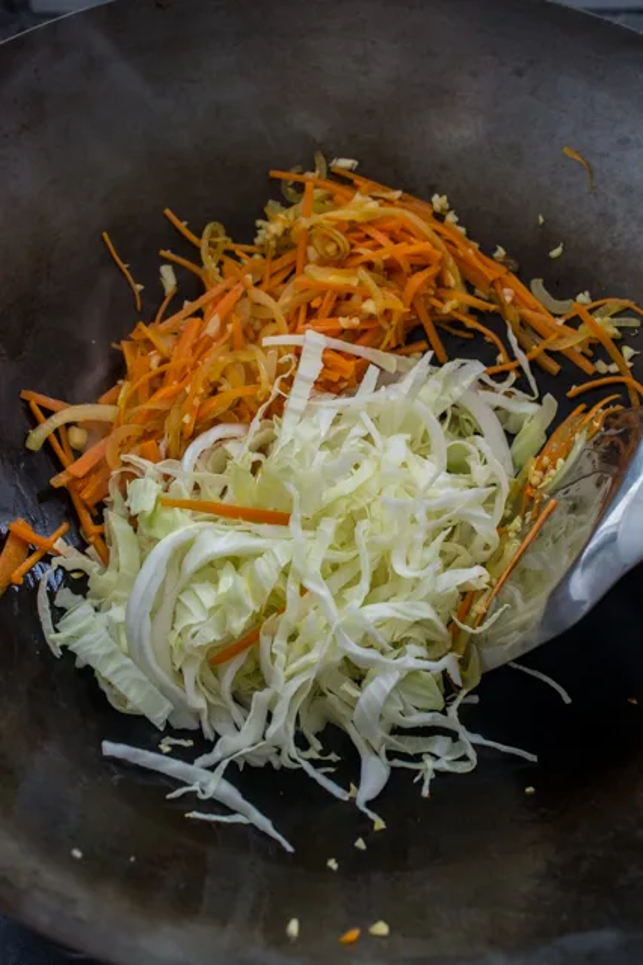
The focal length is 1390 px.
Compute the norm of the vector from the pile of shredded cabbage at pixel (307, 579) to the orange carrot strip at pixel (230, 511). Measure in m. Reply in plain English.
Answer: Around 0.037 m.
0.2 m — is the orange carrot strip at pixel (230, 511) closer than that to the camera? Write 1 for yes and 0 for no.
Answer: 0
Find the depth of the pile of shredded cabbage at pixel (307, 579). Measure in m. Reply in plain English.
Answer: 0.469 m, roughly.
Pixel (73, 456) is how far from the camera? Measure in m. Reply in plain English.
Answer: Approximately 0.505 m.
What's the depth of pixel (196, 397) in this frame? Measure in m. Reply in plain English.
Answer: I'd estimate 0.503 m.
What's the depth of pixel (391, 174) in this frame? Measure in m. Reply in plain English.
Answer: It's 0.539 m away.
